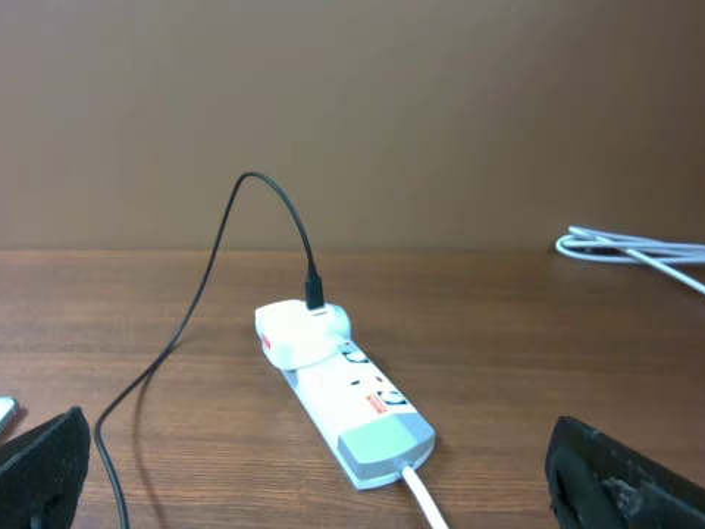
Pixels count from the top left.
distance gripper fingertips→the socket at (345, 390)? Reply in plain English.
It's 265 mm.
